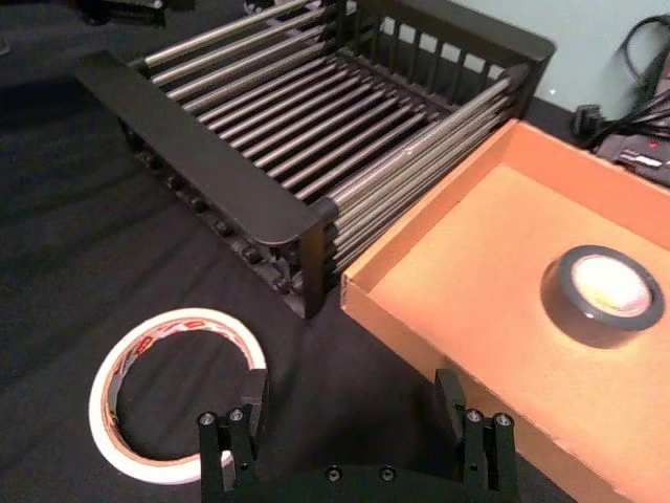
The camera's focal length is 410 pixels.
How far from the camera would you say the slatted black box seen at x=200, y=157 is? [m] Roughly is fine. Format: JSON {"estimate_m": 0.21}
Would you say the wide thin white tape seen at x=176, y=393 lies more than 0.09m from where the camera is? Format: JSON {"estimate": true}
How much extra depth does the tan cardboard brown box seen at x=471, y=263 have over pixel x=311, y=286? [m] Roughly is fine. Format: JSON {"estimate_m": 0.06}
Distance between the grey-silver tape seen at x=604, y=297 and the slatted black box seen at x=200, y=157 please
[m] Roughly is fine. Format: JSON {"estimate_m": 0.25}
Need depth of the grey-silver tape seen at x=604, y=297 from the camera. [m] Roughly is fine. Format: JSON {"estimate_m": 0.25}
